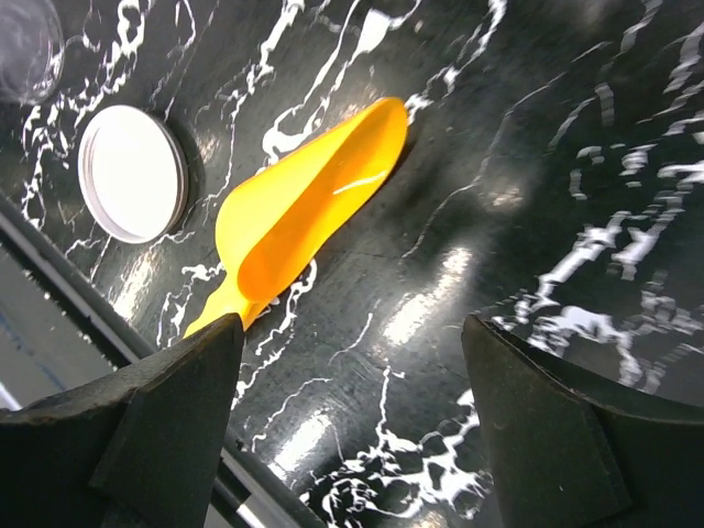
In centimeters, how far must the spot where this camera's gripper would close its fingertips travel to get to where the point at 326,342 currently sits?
10.9

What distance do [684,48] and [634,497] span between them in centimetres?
18.4

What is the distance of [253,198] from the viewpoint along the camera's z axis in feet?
0.61

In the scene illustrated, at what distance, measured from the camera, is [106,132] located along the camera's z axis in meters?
0.28

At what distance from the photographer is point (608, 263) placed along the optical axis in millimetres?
192

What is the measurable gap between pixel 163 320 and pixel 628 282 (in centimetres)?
28.1

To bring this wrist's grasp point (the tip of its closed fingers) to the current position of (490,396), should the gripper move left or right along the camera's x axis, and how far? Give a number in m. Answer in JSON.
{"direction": "right", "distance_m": 0.039}

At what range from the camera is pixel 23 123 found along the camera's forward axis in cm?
31.7

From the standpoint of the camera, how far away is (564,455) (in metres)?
0.08

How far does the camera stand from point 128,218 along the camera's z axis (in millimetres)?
290

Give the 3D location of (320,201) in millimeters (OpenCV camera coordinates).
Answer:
(-17, -31, 201)

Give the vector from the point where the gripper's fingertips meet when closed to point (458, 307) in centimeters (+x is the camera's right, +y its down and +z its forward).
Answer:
(5.4, 0.0, 7.2)

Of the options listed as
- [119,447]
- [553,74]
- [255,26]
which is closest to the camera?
[119,447]

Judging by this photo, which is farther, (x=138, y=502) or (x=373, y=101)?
(x=373, y=101)

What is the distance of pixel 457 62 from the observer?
19.9 cm

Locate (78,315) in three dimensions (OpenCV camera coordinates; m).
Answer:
(-0.221, 0.037, 0.340)

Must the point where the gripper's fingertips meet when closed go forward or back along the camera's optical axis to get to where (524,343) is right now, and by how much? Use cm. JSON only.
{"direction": "back", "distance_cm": 3.5}

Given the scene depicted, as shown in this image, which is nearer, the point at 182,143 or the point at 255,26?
the point at 255,26

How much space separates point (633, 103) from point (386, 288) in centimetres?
13.9

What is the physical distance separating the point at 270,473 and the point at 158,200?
7.80 inches

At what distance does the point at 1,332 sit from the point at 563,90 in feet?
1.50

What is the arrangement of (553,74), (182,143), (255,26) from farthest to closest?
(182,143), (255,26), (553,74)

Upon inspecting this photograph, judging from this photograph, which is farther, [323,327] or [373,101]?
[323,327]

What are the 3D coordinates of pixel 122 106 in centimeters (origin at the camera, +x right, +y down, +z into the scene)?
(-14.4, -10.0, 26.3)

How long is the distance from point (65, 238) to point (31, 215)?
0.04 m

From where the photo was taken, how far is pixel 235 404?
0.953ft

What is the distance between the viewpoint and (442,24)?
0.651ft
